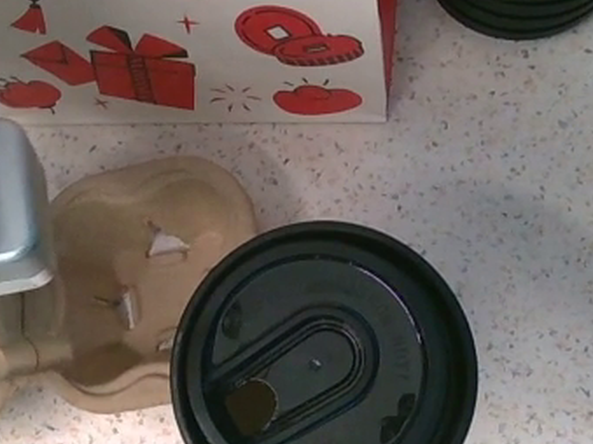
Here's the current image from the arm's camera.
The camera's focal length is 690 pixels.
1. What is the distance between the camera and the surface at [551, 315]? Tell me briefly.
The depth is 0.294 meters.
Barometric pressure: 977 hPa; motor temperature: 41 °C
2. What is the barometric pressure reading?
The barometric pressure reading is 977 hPa.
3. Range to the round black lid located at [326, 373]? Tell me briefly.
Somewhere near 0.187 meters.
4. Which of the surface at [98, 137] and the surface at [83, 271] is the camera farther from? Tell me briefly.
The surface at [98, 137].
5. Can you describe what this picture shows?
A speckled countertop is seen from above, with a black-lidded cup, a brown molded drink carrier, a white box with red festive drawings, part of another black round object and a silvery object at the left edge.
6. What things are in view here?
In view are a cup with a black lid, a brown drink carrier, a white box with red drawings, part of another black round object, a silvery object and a speckled countertop.
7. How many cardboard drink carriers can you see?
There is one cardboard drink carrier.
